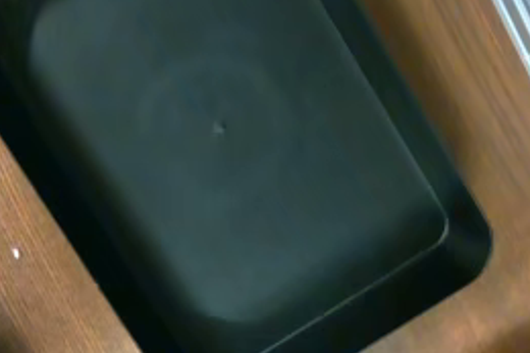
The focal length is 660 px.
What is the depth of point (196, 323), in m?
0.38
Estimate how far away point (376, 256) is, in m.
0.38
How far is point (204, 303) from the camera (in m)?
0.38
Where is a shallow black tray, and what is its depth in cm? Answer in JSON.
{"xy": [157, 35], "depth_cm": 36.4}
